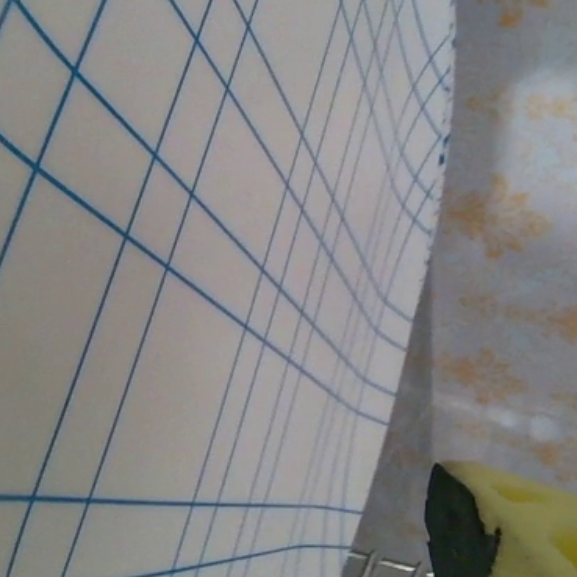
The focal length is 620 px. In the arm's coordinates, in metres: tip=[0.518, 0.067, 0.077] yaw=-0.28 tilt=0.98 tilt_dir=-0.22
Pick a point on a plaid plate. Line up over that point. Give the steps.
Plaid plate: pixel (74, 282)
Spot straight below the gripper: (74, 427)
Error right in the picture ~ 0.006 m
Error up in the picture ~ 0.026 m
Picture right, in the arm's axes = (cos(yaw), sin(yaw)) = (cos(-0.28), sin(-0.28)) = (0.961, -0.276)
Picture up, in the arm's axes = (-sin(yaw), cos(yaw)) = (0.276, 0.961)
Move = error right * picture right + error up * picture up = 0.006 * (0.961, -0.276) + 0.026 * (0.276, 0.961) = (0.013, 0.023) m
New position = tip + move = (0.518, 0.067) + (0.013, 0.023) = (0.531, 0.090) m
Distance to move = sqrt(0.013**2 + 0.023**2) = 0.026 m
Lined up before the move (within 0.02 m)? 0.026 >= 0.02, so no
